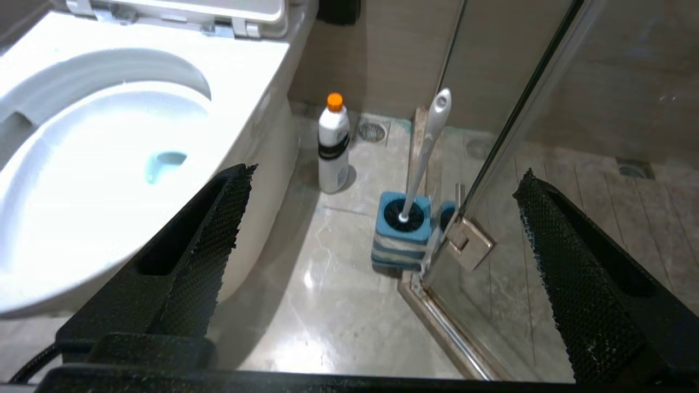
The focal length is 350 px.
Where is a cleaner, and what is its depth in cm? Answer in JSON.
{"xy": [333, 123], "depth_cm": 72.1}
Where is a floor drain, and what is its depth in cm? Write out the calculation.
Pixel: (372, 131)
Endpoints: (357, 129), (385, 134)
Span in the image = sqrt((385 - 357)^2 + (134 - 129)^2) = 28 px
Physical span ≈ 8.2 cm
Depth = focal length * physical span / span in the image = 350 * 8.2 / 28 = 102.5 cm
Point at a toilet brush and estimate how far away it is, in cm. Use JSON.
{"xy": [404, 220], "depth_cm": 66.2}
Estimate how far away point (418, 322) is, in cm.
71.6
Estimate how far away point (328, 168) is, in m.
0.82
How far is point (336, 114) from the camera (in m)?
0.72
